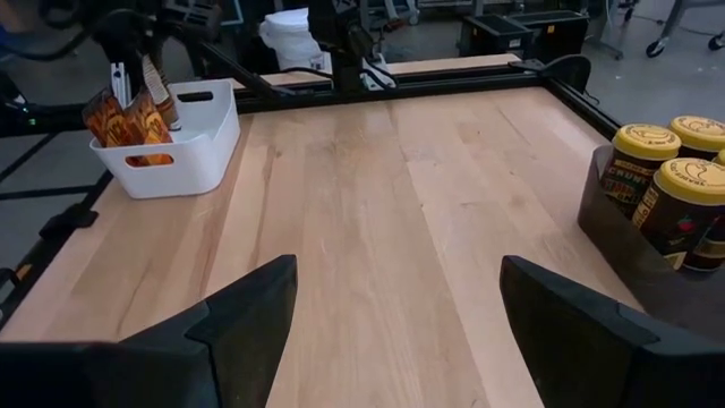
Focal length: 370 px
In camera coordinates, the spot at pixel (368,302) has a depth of 34.1 cm.
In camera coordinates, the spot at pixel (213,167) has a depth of 47.6 cm.
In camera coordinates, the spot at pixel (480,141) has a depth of 54.8 cm.
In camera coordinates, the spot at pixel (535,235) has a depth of 39.5 cm.
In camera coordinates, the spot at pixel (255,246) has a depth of 40.3 cm.
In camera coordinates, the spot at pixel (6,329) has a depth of 33.6 cm.
